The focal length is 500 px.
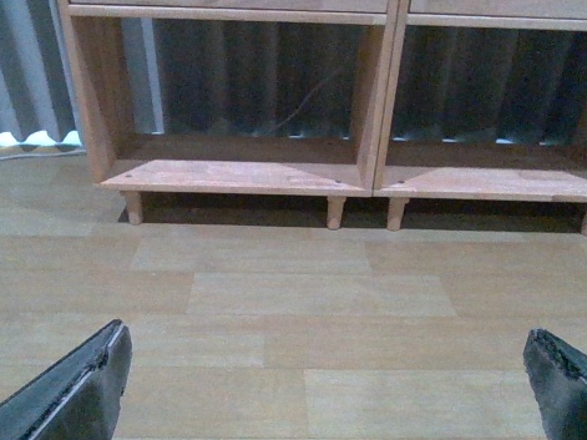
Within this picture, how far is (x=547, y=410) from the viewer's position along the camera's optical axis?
9.4cm

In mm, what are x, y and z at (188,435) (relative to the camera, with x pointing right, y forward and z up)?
(-149, 691, -307)

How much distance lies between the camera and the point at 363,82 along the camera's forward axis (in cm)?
111.6

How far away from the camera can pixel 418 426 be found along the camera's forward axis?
0.72 m

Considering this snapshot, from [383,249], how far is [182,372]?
535 millimetres

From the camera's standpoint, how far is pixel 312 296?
97.5 cm

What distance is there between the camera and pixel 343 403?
754 millimetres

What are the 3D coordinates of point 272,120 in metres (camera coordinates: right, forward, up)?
(-0.057, 1.342, 0.266)

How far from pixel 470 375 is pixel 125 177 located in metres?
0.82

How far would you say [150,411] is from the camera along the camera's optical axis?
0.72 metres

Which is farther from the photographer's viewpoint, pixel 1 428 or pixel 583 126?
pixel 583 126

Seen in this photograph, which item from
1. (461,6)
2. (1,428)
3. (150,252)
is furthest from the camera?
(150,252)

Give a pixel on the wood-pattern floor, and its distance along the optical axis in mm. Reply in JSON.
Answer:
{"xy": [283, 308], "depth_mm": 938}

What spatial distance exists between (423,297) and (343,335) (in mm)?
204

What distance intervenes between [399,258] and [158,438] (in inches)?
24.82

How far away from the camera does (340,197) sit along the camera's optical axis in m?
1.15

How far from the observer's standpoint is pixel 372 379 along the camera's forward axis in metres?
0.80

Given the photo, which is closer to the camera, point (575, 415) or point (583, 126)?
point (575, 415)
